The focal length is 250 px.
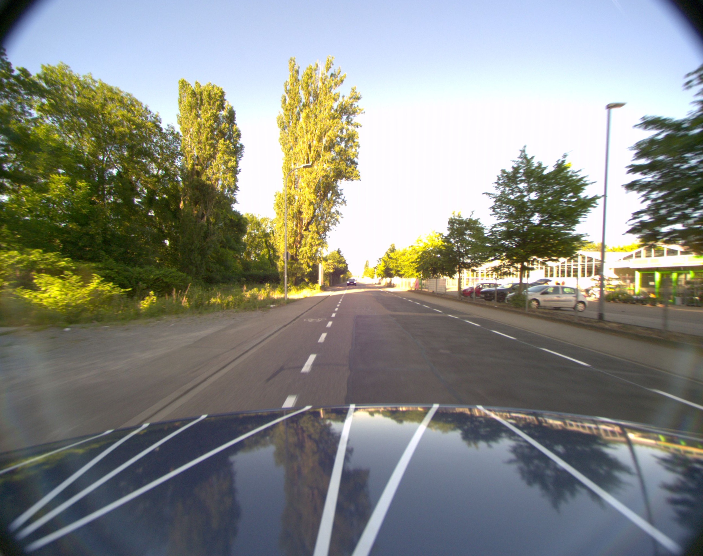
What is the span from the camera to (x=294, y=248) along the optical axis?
2904cm

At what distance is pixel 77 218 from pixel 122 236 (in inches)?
172

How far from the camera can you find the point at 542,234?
1044cm

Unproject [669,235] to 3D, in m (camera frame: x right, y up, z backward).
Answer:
(8.85, 1.27, -6.90)

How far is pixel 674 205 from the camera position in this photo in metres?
5.87

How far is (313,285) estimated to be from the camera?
31.1 m

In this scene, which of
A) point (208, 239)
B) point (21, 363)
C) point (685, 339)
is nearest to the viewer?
point (21, 363)

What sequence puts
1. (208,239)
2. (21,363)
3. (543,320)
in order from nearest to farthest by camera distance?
(21,363), (543,320), (208,239)

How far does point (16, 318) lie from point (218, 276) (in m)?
35.4

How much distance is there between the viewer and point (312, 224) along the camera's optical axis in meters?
31.2

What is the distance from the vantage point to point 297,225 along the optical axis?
3164 cm

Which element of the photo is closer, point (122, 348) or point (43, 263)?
point (122, 348)

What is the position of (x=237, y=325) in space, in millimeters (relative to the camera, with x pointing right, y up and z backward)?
(-4111, -1608, -8790)

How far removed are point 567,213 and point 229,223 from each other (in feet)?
162

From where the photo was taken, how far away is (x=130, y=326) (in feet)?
28.6

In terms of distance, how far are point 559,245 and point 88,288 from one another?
24.0 metres

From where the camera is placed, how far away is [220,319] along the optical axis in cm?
1033

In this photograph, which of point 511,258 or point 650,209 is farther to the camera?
point 511,258

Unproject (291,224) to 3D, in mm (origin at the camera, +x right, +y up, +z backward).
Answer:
(-7073, 6470, -28360)

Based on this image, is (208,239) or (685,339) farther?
(208,239)

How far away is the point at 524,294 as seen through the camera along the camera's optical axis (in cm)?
1291

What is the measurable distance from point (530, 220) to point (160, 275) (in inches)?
1102

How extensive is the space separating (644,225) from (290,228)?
26.3 meters
